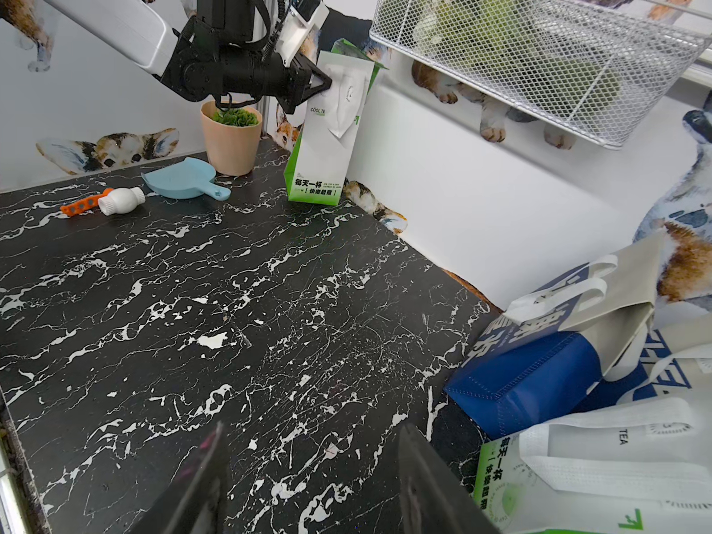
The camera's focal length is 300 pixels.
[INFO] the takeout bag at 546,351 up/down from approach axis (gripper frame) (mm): down: 143
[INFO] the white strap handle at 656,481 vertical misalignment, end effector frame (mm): down: 132
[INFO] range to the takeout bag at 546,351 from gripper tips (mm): 366
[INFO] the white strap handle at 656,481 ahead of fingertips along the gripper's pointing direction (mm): 67
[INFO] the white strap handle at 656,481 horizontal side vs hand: right
